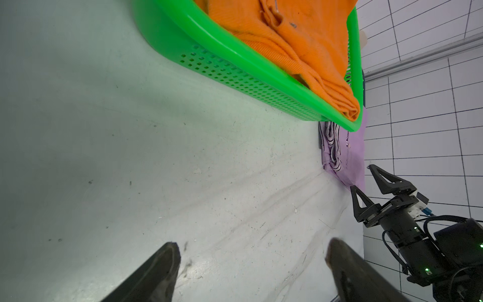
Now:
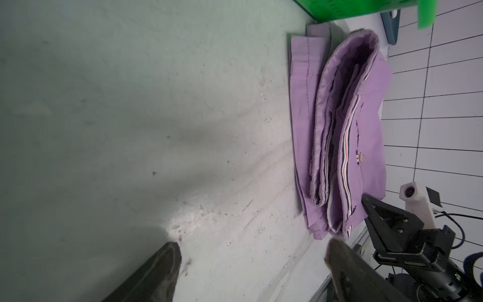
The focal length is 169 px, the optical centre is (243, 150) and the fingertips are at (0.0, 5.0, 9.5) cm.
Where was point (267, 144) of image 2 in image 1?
[273, 189]
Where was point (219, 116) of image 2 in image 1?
[242, 176]
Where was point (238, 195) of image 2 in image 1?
[258, 217]
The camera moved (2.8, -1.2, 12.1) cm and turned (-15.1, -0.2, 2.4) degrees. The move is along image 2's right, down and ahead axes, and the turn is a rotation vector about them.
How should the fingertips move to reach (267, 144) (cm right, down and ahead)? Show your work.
In image 1: (273, 189)
Lens distortion: small
With the camera's turn undone = (273, 189) rotated by (15.1, 0.2, -2.4) degrees = (274, 143)
Shift in x = 274 - 267 = 7 px, too small to triangulate
Depth ≈ 15.4 cm
Right of the camera = (x - centre x) · depth / focal length = (267 - 243) · 15.4 / 169 = 2.2 cm
Down from the camera = (y - centre y) · depth / focal length = (144 - 150) · 15.4 / 169 = -0.5 cm
Offset = (right, down, depth) - fingertips = (2.2, -0.5, 15.4) - (0.0, 5.0, 9.5) = (2.2, -5.5, 5.9) cm
Between the fingers? no
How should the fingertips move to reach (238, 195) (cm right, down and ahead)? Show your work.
In image 1: (258, 217)
Lens distortion: small, but non-square pixels can throw off triangulation
Depth ≈ 13.6 cm
Right of the camera ≈ -0.4 cm
Down from the camera ≈ 3.4 cm
Offset = (right, down, depth) - fingertips = (-0.4, 3.4, 13.6) - (0.0, 5.0, 9.5) = (-0.4, -1.6, 4.1) cm
Between the fingers? no
